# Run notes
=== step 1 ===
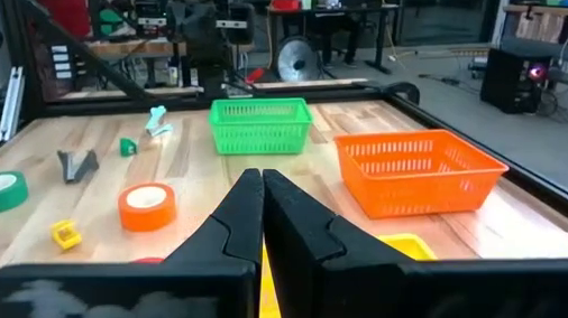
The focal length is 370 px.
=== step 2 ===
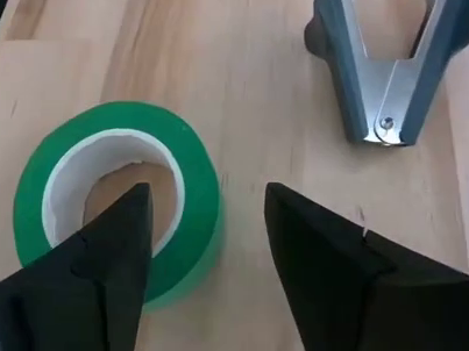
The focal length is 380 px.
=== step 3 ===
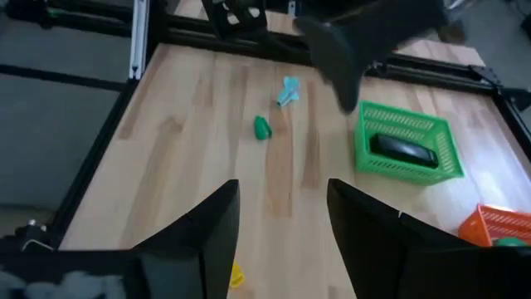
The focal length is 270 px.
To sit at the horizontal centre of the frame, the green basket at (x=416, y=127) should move left.
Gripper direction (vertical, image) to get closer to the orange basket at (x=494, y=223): down.
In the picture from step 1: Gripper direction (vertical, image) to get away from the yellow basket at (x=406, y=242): up.
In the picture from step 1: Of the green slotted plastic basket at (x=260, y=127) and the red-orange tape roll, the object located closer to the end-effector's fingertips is the red-orange tape roll.
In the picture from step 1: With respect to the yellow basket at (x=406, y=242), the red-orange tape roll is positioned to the left in the frame.
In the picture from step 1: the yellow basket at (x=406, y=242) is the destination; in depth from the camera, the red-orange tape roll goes closer
